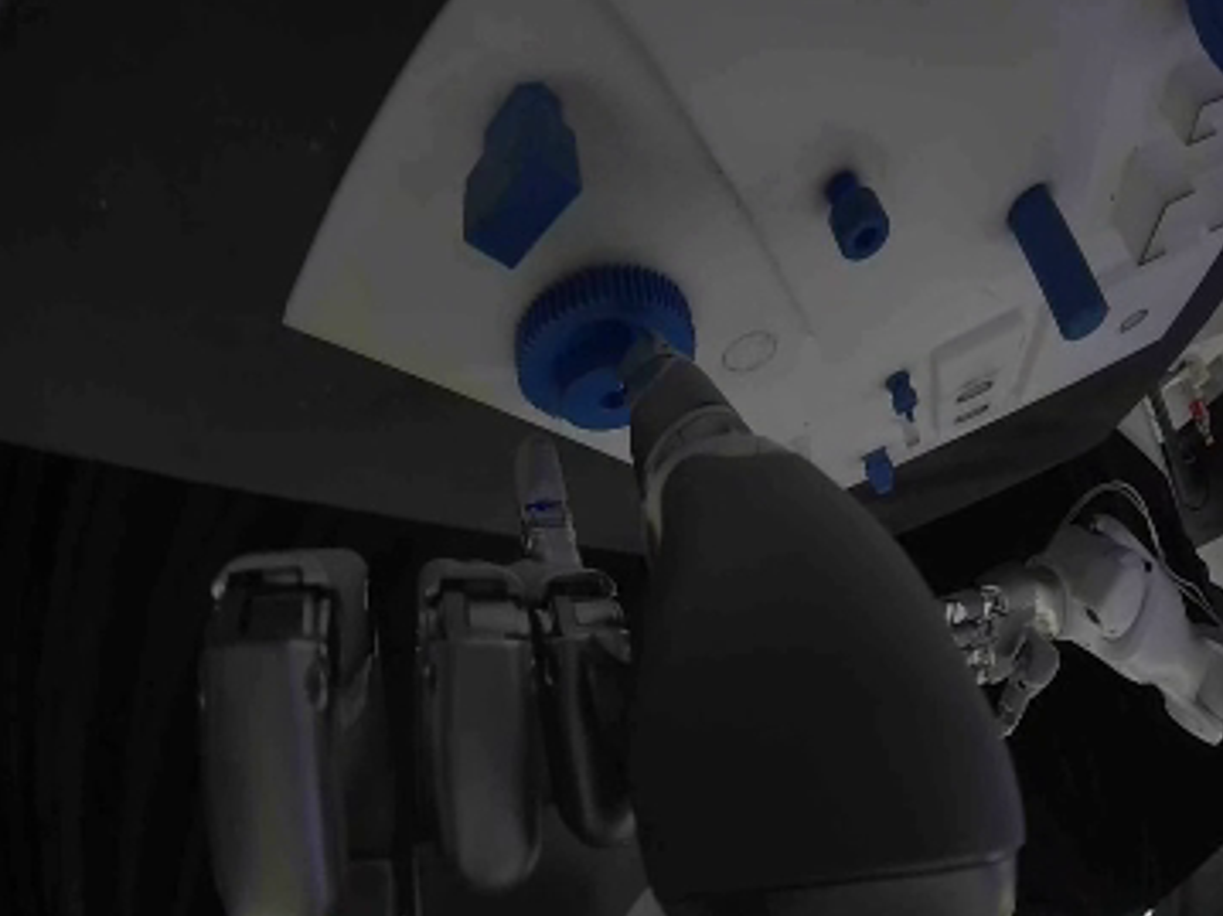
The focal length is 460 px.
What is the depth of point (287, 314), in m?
0.105
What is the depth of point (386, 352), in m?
0.131
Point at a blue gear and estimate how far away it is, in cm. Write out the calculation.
Location: (574, 338)
Edges: (537, 407), (662, 277)
Span in pixels = √((662 - 537)² + (407 - 277)²) = 180 px
Real span ≈ 5.4 cm
Distance from the camera = focal length · real span / span in pixels = 460 · 5.4 / 180 = 13.8 cm
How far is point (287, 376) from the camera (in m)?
0.131
